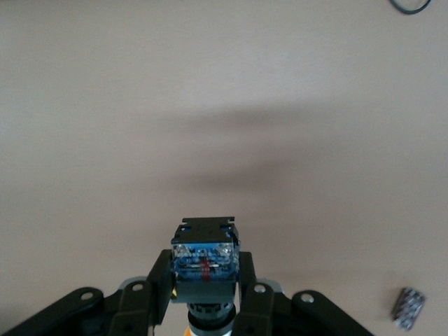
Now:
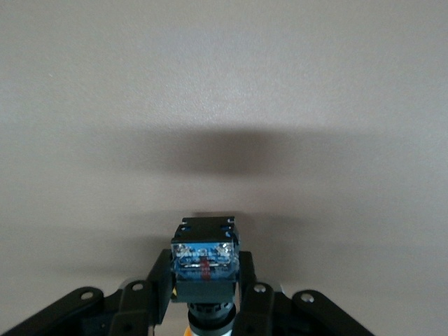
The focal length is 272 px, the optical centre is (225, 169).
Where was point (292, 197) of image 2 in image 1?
[349, 142]
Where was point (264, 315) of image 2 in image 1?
on the gripper
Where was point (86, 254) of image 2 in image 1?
[257, 181]
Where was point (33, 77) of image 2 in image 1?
[231, 105]
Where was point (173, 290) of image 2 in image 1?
on the gripper
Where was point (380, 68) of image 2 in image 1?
[384, 81]
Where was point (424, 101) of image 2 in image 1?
[405, 92]
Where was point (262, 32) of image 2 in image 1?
[331, 73]
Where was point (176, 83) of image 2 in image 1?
[295, 99]
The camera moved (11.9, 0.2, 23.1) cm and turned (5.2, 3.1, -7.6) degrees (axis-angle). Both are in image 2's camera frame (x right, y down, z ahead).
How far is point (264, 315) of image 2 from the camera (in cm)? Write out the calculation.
In image 1: it moves with the camera, so can't triangulate
Depth by eye ≈ 9.4 cm
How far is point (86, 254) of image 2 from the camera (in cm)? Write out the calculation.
In image 1: (257, 181)
Lens distortion: small
Without the rotation = (257, 181) rotated by (-5.2, -3.1, 7.6) degrees = (239, 209)
Shift in x = 239 − 86 = 153 px
Pixels from centre = 239 − 225 = 14 px
Depth = (focal length × move right − pixels from centre × move ahead) / shift = (272 × 11.9 − 14 × 23.1) / 153 = (3236.8 − 323.4) / 153 = 2913.4 / 153 = 19.0 cm
